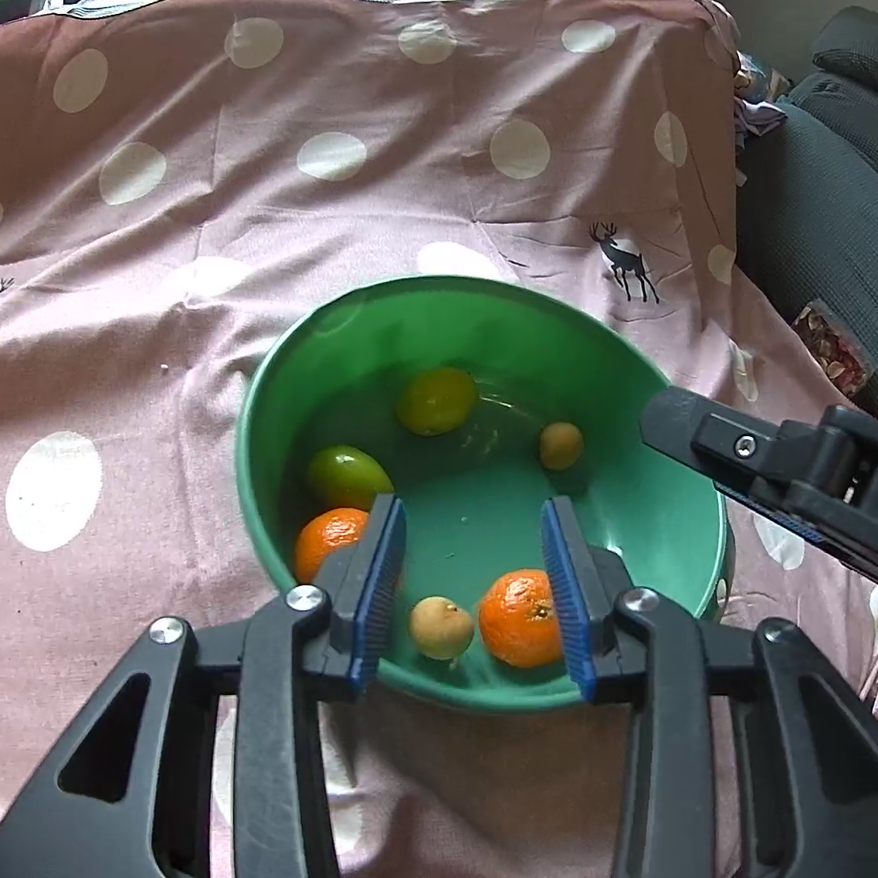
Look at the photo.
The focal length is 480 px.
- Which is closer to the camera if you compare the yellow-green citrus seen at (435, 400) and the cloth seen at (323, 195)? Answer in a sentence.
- The yellow-green citrus is nearer.
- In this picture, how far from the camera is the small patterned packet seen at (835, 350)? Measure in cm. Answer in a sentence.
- It's roughly 44.4 centimeters from the lens.
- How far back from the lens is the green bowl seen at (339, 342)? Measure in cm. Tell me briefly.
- Roughly 21.6 centimeters from the viewpoint.
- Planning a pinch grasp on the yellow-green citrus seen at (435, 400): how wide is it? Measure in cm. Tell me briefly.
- About 4.6 centimeters, judging by the image.
